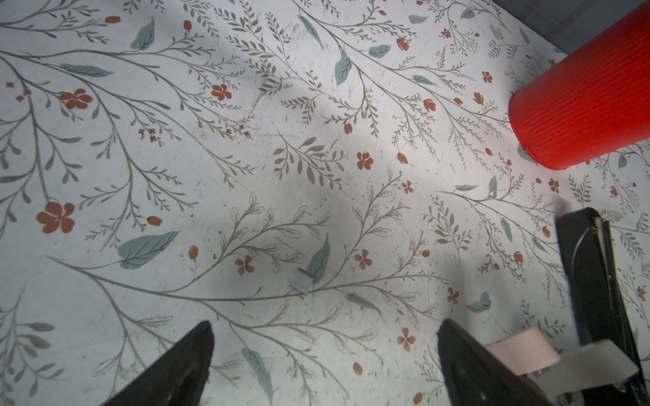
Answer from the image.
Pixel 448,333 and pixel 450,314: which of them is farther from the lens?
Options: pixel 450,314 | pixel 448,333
pixel 450,314
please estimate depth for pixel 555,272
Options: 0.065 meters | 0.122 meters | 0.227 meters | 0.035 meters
0.227 meters
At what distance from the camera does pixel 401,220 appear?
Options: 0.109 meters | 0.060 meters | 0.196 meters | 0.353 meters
0.196 meters
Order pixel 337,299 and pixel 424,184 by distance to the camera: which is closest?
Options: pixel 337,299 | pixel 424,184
pixel 337,299
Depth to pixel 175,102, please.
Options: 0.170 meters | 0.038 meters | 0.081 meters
0.170 meters
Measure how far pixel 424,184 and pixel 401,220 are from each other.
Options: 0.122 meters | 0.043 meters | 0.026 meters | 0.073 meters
0.043 meters
